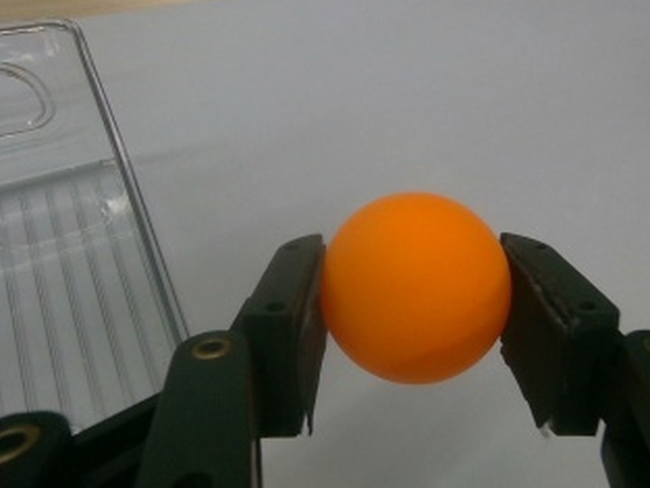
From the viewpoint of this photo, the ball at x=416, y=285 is 7.2 centimetres away.
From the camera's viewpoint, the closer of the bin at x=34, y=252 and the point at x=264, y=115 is the bin at x=34, y=252.
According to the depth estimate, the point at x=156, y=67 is 26.8 centimetres from the camera.
